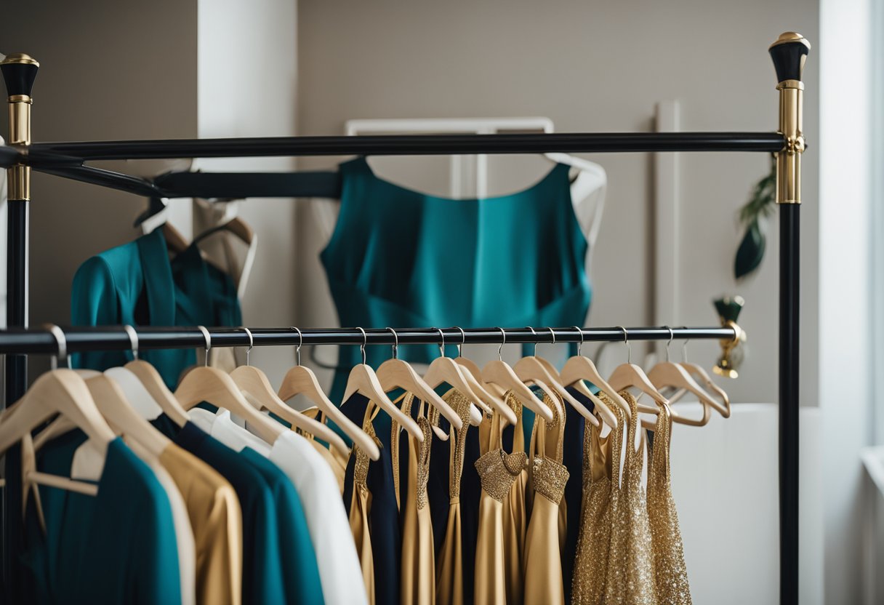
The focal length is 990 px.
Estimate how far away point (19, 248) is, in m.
1.476
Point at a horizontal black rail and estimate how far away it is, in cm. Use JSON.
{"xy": [397, 147], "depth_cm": 139.2}
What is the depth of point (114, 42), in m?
2.077
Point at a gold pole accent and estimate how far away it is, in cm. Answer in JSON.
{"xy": [791, 131], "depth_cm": 139.1}
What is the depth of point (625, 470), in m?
1.370
